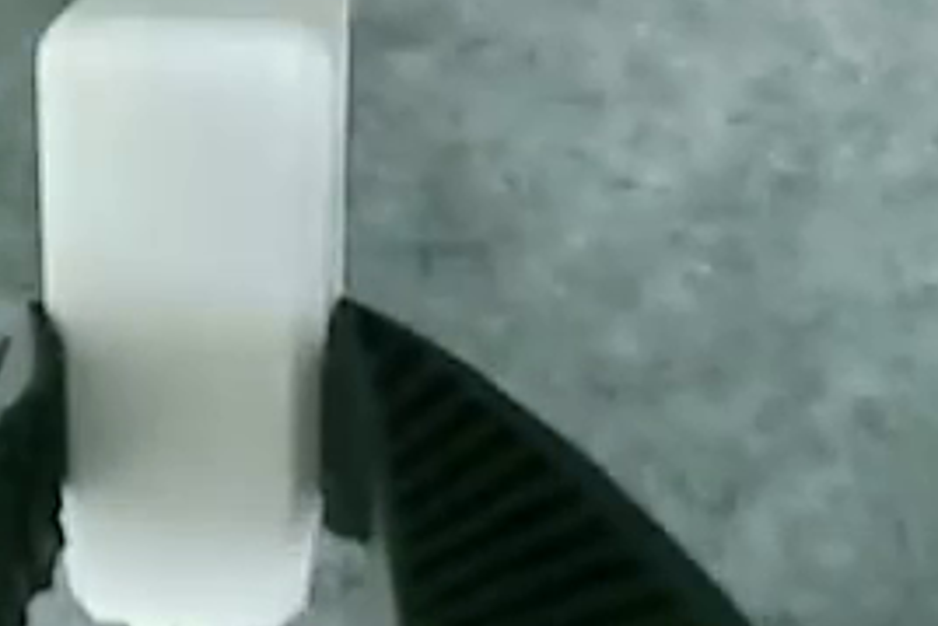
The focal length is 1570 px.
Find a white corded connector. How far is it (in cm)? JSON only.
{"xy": [190, 169], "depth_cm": 11.5}
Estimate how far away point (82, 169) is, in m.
0.116
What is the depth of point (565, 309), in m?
0.140
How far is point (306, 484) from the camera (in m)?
0.124
